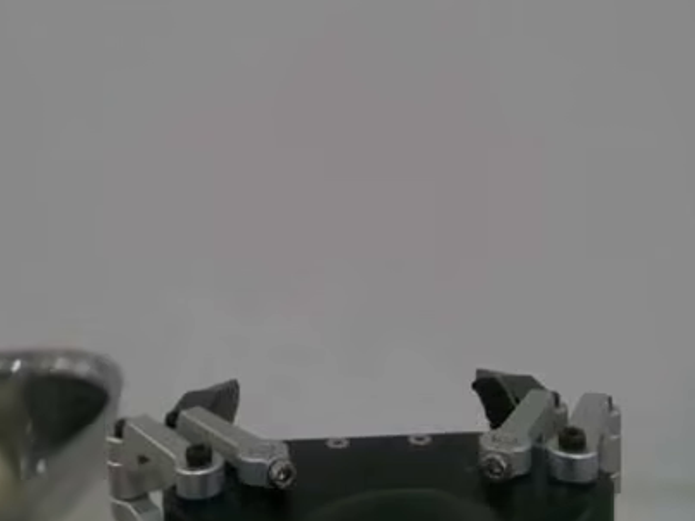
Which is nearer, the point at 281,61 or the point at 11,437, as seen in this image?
the point at 11,437

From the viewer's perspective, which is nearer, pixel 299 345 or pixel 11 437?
pixel 11 437

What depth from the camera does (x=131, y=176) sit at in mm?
550

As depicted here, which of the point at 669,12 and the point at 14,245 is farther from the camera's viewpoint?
the point at 14,245

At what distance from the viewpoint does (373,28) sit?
0.476 m

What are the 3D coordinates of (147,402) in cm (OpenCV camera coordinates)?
(-21.2, 15.0, 59.5)

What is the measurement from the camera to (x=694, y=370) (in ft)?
1.571

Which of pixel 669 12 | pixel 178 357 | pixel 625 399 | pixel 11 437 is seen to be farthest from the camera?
pixel 178 357

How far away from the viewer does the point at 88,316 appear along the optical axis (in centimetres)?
59.3

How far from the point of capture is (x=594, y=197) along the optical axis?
469 millimetres

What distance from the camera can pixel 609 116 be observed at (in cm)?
45.6

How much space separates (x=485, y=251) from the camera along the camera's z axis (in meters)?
0.493

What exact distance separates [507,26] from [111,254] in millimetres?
427

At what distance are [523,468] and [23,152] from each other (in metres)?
0.594

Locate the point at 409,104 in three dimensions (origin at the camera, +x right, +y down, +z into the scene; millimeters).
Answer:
(52, -132, 482)

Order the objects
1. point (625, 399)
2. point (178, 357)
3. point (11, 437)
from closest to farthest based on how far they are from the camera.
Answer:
point (11, 437) → point (625, 399) → point (178, 357)

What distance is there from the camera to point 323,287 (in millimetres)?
528

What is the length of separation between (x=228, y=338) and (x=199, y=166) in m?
0.169

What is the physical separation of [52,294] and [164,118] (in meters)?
0.233

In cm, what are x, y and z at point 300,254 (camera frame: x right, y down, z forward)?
(-4.4, -0.6, 52.7)

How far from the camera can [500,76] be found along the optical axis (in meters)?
0.465

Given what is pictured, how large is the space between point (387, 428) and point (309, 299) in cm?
14.3

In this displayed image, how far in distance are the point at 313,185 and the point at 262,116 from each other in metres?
0.077
